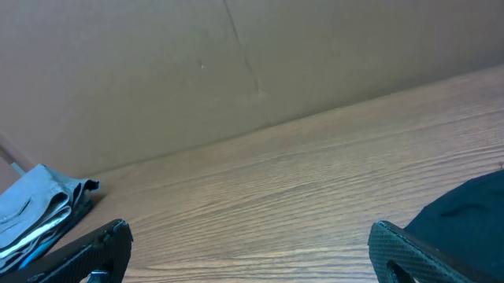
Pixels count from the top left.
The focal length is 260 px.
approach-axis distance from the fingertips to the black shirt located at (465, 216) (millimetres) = 129
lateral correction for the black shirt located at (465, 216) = right
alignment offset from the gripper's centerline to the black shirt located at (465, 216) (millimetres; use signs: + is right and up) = [216, -103]
